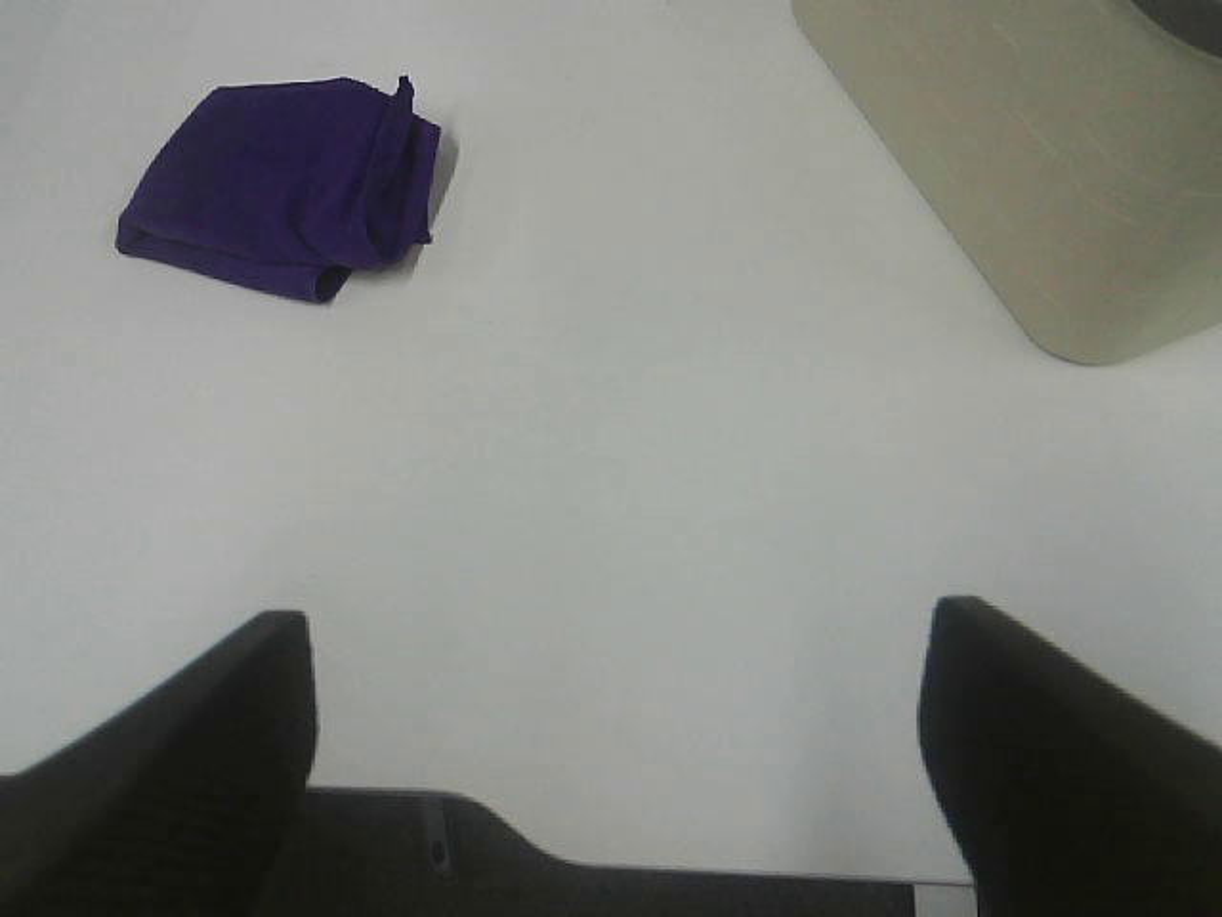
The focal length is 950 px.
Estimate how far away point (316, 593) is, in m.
0.443
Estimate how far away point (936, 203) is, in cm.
49.9
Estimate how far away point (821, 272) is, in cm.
49.8
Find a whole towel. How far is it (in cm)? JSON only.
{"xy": [283, 188], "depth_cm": 55.5}
